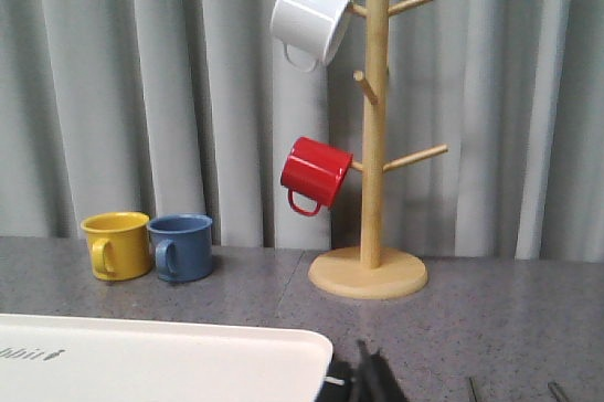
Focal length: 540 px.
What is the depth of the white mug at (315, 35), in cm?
57.1
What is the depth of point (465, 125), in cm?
69.3
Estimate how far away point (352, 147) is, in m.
0.74
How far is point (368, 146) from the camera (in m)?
0.61
